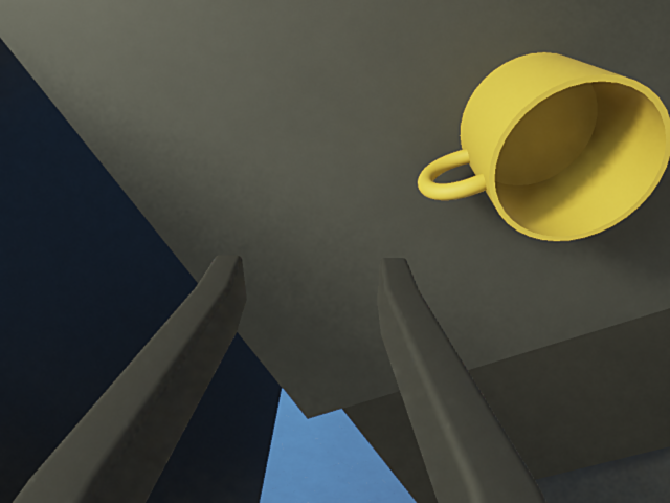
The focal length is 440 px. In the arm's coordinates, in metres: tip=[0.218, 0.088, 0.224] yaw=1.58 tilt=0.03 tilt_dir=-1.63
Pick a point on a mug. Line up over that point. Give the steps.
Mug: pixel (558, 147)
Spot straight below the gripper: (334, 139)
Gap right in the picture ≈ 0.156 m
Gap up in the picture ≈ 0.001 m
Picture right, in the arm's axes = (cos(yaw), sin(yaw)) = (cos(1.58), sin(1.58)) = (-0.009, 1.000)
Picture up, in the arm's axes = (-sin(yaw), cos(yaw)) = (-1.000, -0.009)
Move = gap right × picture right + gap up × picture up = 0.156 × (-0.009, 1.000) + 0.001 × (-1.000, -0.009) = (-0.002, 0.156) m
Target = tip + move = (0.218, 0.088) + (-0.002, 0.156) = (0.216, 0.244) m
Length of the move = √((-0.002)² + 0.156²) = 0.156 m
Already lined up (within 0.02 m)? 0.156 ≥ 0.02, so no
